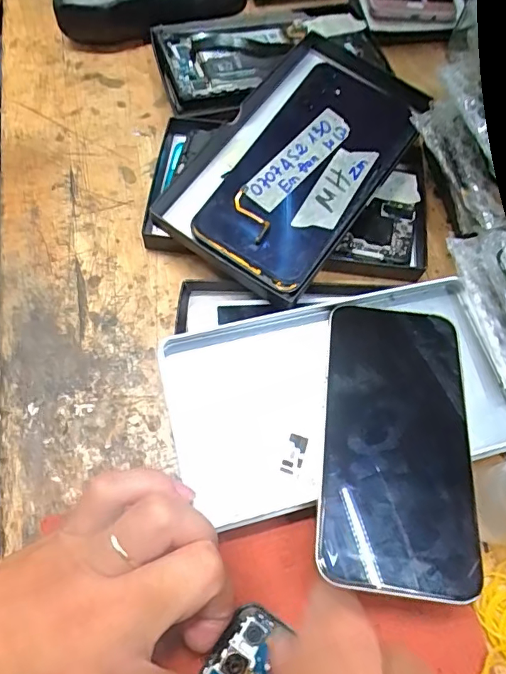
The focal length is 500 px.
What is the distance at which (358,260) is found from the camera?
12.02 inches

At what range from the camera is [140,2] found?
12.95 inches

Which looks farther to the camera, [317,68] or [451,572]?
[317,68]

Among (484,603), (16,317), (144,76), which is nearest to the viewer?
(484,603)

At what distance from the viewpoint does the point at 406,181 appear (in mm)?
315

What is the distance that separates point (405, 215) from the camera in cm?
31.2

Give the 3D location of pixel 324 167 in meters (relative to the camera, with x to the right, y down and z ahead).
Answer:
(0.043, -0.103, 0.303)

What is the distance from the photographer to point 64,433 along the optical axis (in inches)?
10.65

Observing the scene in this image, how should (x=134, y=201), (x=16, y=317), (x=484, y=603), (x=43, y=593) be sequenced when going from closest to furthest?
(x=43, y=593) → (x=484, y=603) → (x=16, y=317) → (x=134, y=201)

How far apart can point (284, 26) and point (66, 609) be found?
0.386m

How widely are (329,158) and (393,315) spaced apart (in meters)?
0.105

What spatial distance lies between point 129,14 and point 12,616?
36.1 centimetres

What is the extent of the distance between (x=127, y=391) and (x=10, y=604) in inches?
4.64

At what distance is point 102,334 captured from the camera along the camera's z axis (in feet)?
0.967

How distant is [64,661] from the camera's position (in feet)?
0.571

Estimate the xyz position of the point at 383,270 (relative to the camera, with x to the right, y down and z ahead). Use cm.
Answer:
(8.0, -4.1, 30.6)

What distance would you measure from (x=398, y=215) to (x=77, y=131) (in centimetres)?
22.9

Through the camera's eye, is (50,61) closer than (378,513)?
No

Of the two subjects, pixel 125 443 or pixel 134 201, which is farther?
pixel 134 201

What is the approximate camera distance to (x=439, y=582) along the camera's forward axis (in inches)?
8.10

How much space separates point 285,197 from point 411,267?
89mm

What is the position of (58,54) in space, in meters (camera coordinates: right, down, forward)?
(-0.145, -0.211, 0.371)

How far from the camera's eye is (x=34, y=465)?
0.866ft
